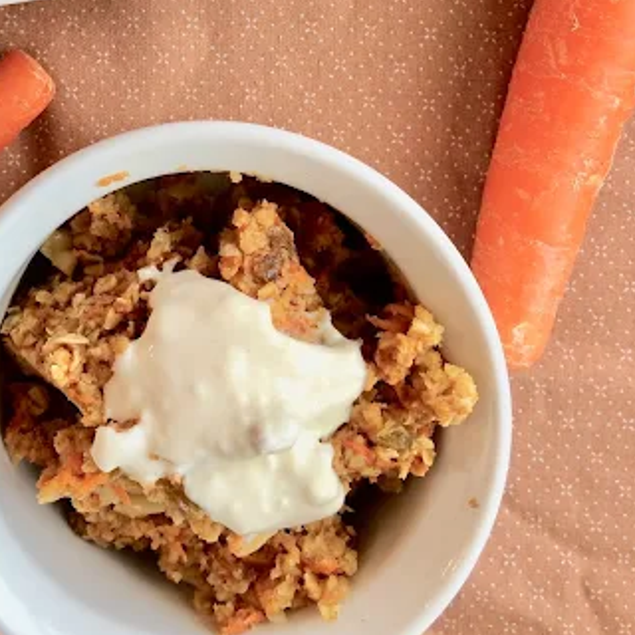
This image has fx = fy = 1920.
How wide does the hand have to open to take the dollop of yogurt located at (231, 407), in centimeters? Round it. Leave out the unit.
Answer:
4
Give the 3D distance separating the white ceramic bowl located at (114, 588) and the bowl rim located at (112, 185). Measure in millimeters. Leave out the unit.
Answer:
75
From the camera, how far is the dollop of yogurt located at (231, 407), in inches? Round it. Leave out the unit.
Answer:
13
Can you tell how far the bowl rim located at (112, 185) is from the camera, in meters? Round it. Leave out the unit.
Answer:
0.35
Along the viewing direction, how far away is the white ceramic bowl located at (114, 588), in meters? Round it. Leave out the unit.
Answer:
0.35
